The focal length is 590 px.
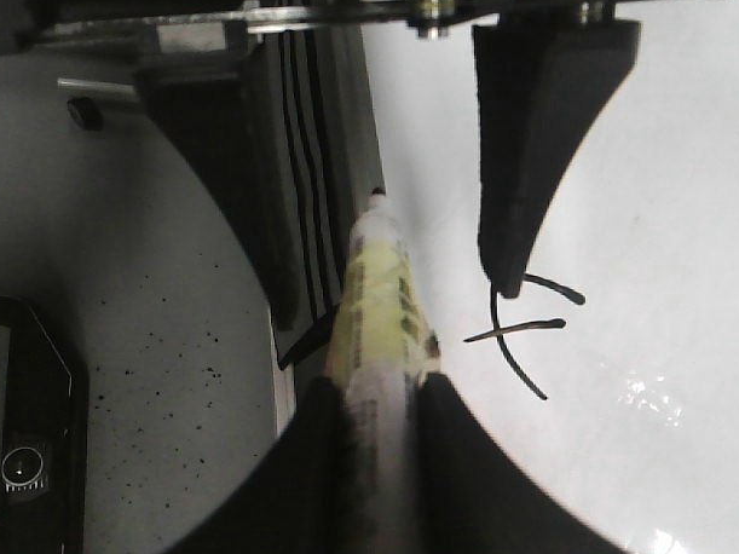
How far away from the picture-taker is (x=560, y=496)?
25.8 centimetres

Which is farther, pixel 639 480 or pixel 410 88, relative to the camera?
pixel 410 88

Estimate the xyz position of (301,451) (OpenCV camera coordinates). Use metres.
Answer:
(-0.010, 0.025, 0.086)

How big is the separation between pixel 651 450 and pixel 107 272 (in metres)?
1.041

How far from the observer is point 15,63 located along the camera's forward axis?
3.847ft

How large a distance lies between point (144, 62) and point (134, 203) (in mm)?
1133

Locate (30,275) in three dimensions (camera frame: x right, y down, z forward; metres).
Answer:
(-0.589, -0.004, 1.051)

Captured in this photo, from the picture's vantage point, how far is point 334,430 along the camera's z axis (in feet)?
0.311

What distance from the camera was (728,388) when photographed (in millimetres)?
233

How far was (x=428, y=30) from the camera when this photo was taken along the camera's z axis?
0.120 meters

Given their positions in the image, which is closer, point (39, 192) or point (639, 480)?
point (639, 480)

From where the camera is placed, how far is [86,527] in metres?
0.945

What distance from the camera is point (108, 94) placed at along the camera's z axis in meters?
1.194

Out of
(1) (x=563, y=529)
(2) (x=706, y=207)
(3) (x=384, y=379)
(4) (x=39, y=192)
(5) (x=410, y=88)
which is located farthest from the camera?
(4) (x=39, y=192)

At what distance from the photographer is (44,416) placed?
86.7cm

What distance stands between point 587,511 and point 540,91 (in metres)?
0.196

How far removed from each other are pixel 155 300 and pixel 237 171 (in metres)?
1.051

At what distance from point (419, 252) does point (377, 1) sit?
0.202 meters

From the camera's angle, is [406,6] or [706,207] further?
[706,207]

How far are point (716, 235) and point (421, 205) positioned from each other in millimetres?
140

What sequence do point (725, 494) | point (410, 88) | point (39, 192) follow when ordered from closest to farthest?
point (725, 494)
point (410, 88)
point (39, 192)

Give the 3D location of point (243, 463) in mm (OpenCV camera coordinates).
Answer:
(-220, 327, 1055)

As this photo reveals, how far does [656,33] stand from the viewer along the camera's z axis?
0.274 meters
